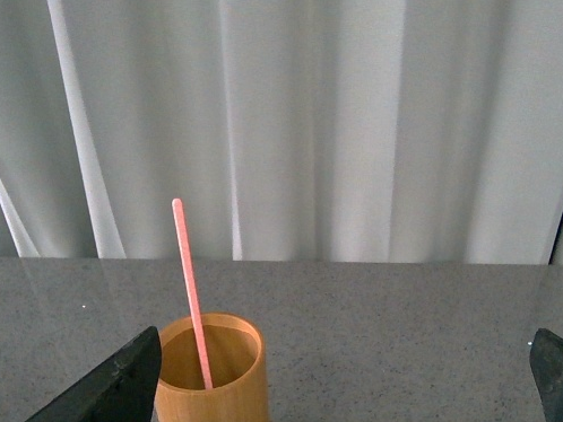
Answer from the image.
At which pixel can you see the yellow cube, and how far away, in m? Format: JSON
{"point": null, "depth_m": null}
What is the direct line distance between the holder at (215, 409) and pixel (61, 261)? (Unit: m) Format: JSON
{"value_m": 0.484}
the depth at pixel (248, 264)? (Unit: m) Format: JSON
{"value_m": 0.644}
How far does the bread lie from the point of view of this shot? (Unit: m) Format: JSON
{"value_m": null}
